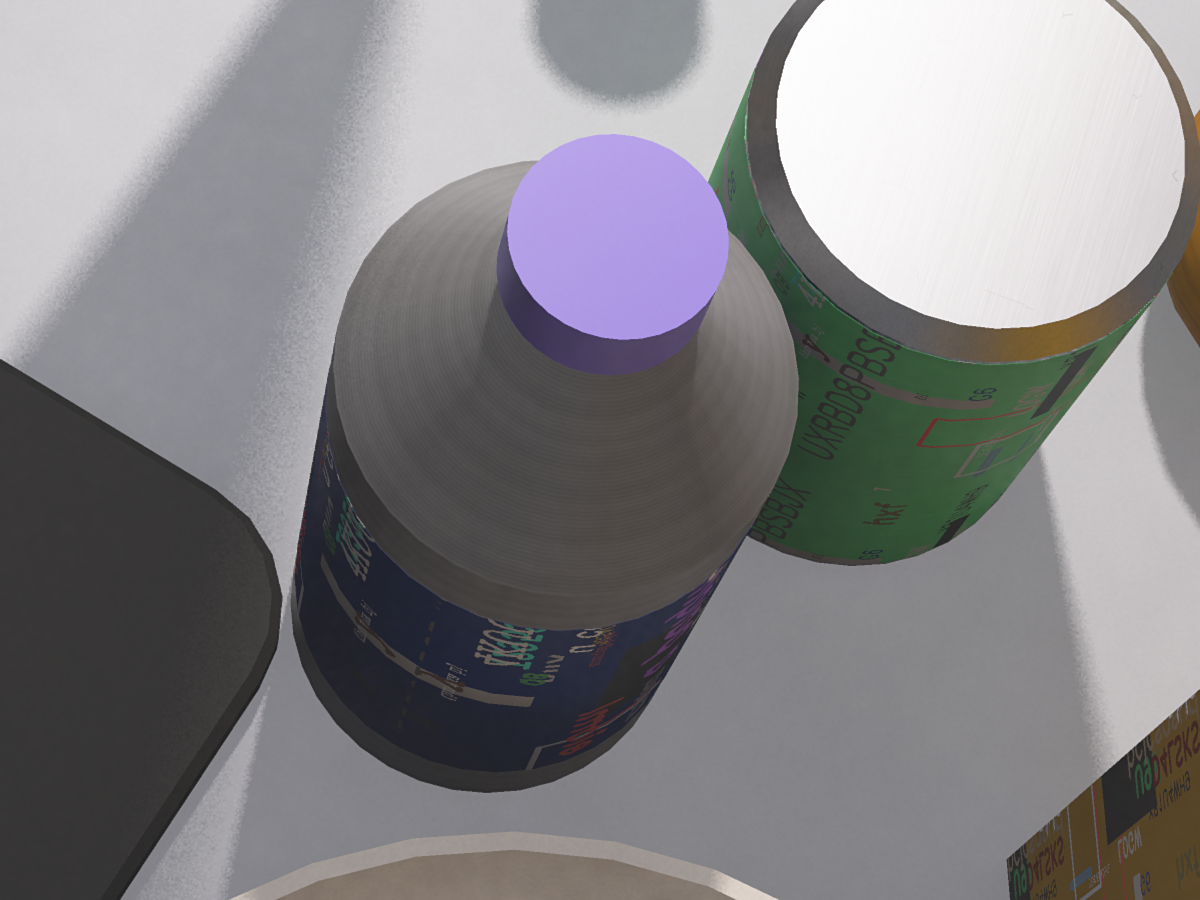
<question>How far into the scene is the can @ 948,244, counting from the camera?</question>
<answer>Looks like 510 millimetres.</answer>
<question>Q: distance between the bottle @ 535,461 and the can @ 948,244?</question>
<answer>Around 86 millimetres.</answer>
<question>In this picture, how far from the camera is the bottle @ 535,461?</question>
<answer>462 millimetres.</answer>
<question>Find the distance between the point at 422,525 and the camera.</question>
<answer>Estimated at 474 millimetres.</answer>
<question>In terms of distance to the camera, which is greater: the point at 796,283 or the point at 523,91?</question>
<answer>My answer is the point at 523,91.</answer>
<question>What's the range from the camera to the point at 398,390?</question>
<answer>471 millimetres.</answer>
